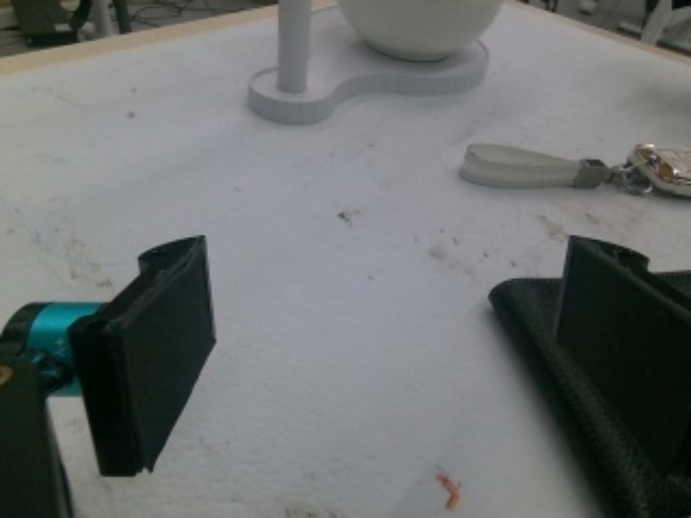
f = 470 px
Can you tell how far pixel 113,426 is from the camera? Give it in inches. Estimated at 2.8 in.
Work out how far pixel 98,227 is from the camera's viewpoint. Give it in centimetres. Approximately 21.7 cm.
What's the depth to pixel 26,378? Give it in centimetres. 6.3 cm, roughly.
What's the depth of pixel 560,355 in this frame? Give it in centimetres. The depth is 17.9 cm.
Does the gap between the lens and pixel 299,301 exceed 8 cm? Yes.
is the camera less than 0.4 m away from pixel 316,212 Yes.
